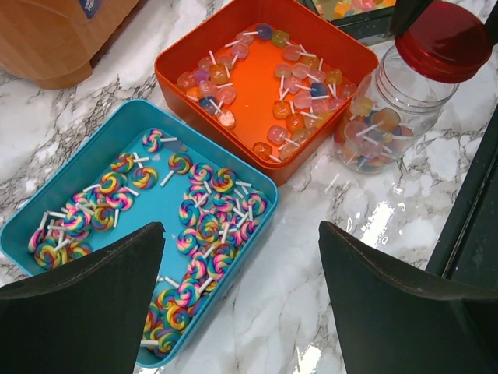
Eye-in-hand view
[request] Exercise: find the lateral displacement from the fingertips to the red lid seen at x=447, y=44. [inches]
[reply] Right: 5.4 in
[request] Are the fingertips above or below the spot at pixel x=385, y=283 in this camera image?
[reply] Above
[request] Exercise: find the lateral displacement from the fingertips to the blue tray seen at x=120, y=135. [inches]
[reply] Left: 5.2 in
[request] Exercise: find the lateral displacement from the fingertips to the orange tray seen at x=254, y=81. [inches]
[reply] Right: 0.4 in
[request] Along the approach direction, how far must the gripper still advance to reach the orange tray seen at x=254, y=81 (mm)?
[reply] 267 mm
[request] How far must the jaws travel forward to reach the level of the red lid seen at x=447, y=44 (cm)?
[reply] 12.2 cm
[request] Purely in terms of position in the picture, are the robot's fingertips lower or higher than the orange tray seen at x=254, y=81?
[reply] Lower
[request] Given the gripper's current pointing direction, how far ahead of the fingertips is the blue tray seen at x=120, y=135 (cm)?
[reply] 17.0 cm
